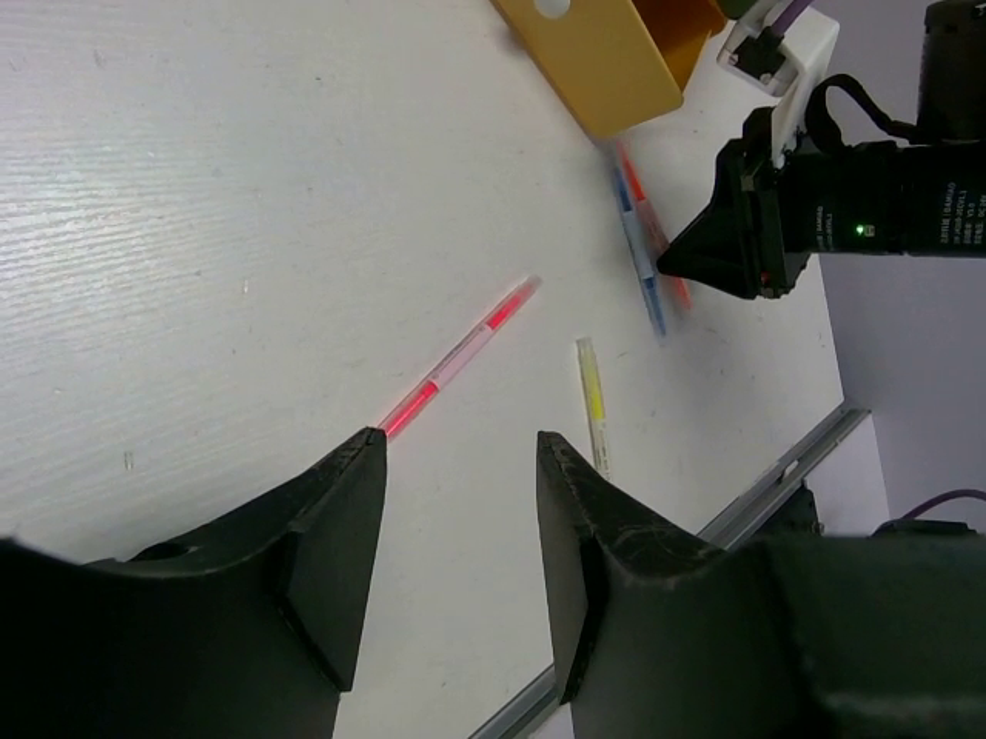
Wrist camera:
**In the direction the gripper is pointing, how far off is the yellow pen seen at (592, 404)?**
15.0 cm forward.

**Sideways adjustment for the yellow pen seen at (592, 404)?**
My estimate is 7.5 cm right.

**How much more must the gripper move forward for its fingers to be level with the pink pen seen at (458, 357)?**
Roughly 13.1 cm ahead of the tips.

